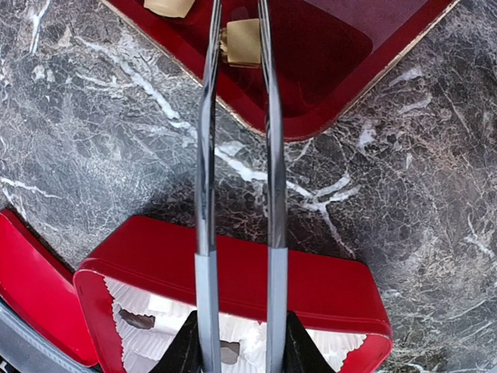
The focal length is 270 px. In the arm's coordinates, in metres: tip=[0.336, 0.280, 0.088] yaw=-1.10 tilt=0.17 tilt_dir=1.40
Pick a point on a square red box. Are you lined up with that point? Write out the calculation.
Square red box: pixel (233, 272)
Where the gripper would land: (258, 231)
Gap right in the image ≈ -0.011 m
Gap up in the image ≈ -0.008 m
Image right, in the arm's axes = (cos(yaw), sin(yaw)) = (cos(-1.10), sin(-1.10)) = (0.454, -0.891)
Image up, in the arm's axes = (-sin(yaw), cos(yaw)) = (0.891, 0.454)
Move = gap right * image right + gap up * image up = -0.011 * (0.454, -0.891) + (-0.008) * (0.891, 0.454) = (-0.012, 0.006) m
Target = tip + move = (0.336, 0.280) + (-0.012, 0.006) = (0.324, 0.286) m
Length of the move = sqrt((-0.012)^2 + 0.006^2) = 0.013 m
Lined up (within 0.02 m)? 0.013 < 0.02, so yes
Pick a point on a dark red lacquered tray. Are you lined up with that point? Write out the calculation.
Dark red lacquered tray: pixel (326, 47)
Where the gripper would land: (258, 231)
Gap right in the image ≈ 0.034 m
Gap up in the image ≈ 0.107 m
Image right, in the arm's axes = (cos(yaw), sin(yaw)) = (cos(-1.10), sin(-1.10)) = (0.454, -0.891)
Image up, in the arm's axes = (-sin(yaw), cos(yaw)) = (0.891, 0.454)
Move = gap right * image right + gap up * image up = 0.034 * (0.454, -0.891) + 0.107 * (0.891, 0.454) = (0.111, 0.018) m
Target = tip + move = (0.336, 0.280) + (0.111, 0.018) = (0.447, 0.298) m
Length of the move = sqrt(0.111^2 + 0.018^2) = 0.112 m
Lined up (within 0.02 m)? 0.112 >= 0.02, so no
